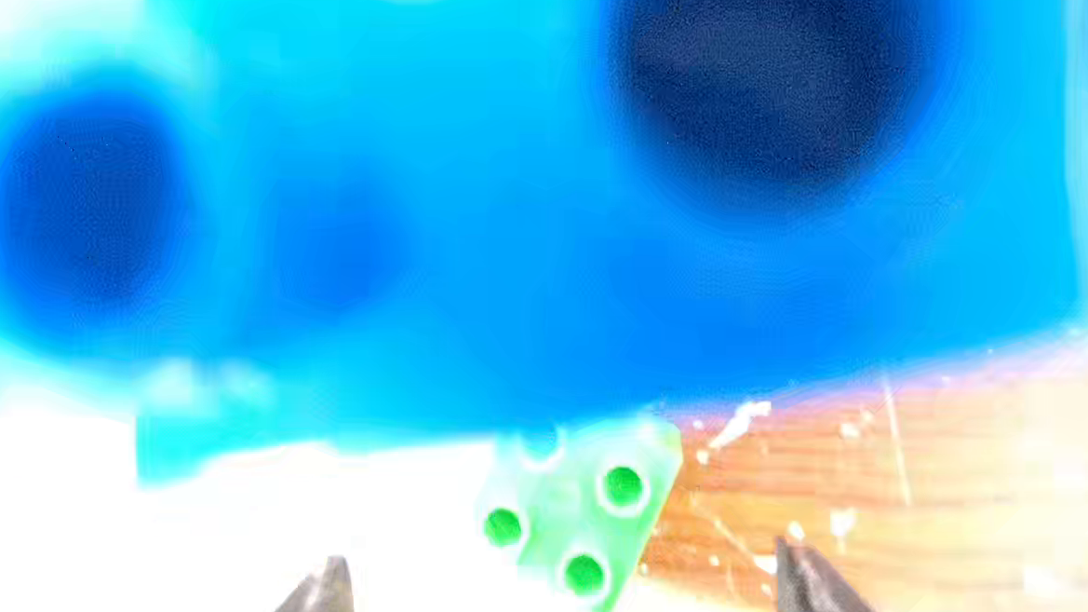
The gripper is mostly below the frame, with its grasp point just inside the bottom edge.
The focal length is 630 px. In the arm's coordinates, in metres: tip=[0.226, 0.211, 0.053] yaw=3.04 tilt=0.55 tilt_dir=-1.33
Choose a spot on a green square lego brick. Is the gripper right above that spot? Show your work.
Green square lego brick: at (576, 492)
Where the gripper would land: (570, 548)
Error right in the image: about 0.001 m
Error up in the image: about 0.009 m
Image right, in the arm's axes = (cos(yaw), sin(yaw)) = (cos(3.04), sin(3.04)) = (-0.995, 0.101)
Image up, in the arm's axes = (-sin(yaw), cos(yaw)) = (-0.101, -0.995)
Move = error right * image right + error up * image up = 0.001 * (-0.995, 0.101) + 0.009 * (-0.101, -0.995) = (-0.002, -0.009) m
Target = tip + move = (0.226, 0.211) + (-0.002, -0.009) = (0.224, 0.202) m
Distance to move = sqrt((-0.002)^2 + (-0.009)^2) = 0.009 m
Lined up (within 0.02 m)? 0.009 < 0.02, so yes
